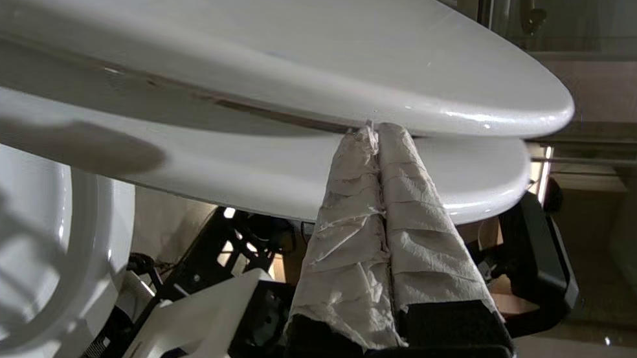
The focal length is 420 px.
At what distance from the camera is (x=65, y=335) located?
482 millimetres

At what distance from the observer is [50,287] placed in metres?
0.535

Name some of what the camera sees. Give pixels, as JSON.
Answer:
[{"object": "lid", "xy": [255, 30]}]

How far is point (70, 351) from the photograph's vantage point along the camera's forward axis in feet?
1.581

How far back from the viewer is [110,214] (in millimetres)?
553

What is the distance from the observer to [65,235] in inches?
21.98

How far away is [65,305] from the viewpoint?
512 mm

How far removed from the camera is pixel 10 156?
519 mm

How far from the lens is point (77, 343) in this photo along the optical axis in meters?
0.494
